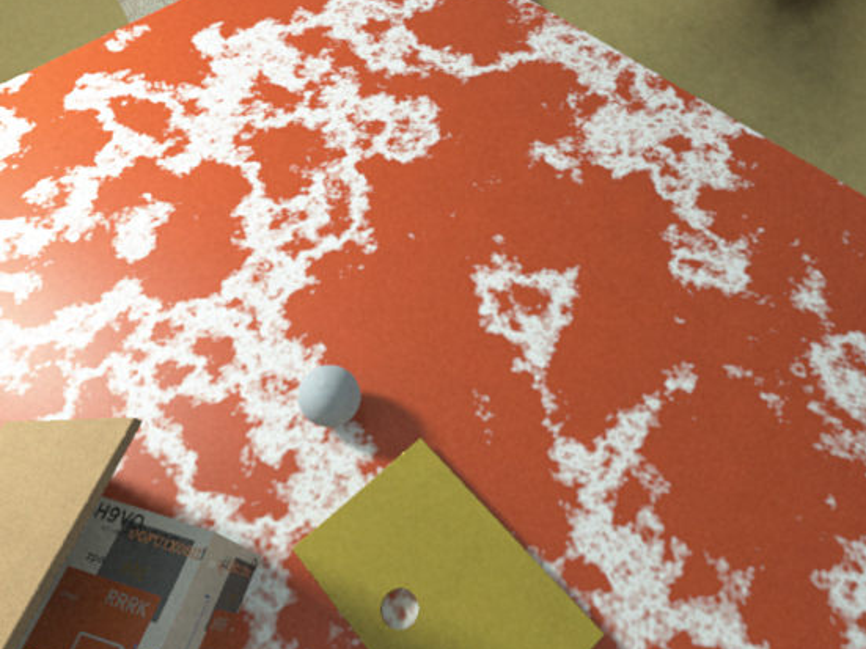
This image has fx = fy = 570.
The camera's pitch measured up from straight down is 31 degrees.
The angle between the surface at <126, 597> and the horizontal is 0 degrees.
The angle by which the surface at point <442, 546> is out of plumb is 90 degrees.
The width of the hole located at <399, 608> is 2.3 centimetres.
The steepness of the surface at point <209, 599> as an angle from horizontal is 90 degrees.
